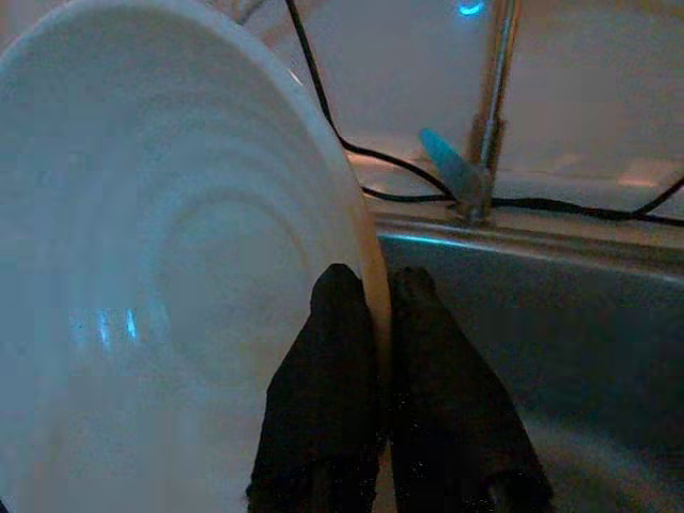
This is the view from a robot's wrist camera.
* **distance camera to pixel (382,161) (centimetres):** 43.6
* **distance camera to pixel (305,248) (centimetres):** 12.2
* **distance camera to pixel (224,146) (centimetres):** 12.8
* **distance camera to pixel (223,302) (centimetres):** 14.6
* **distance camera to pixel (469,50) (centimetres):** 37.1
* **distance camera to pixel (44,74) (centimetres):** 12.6
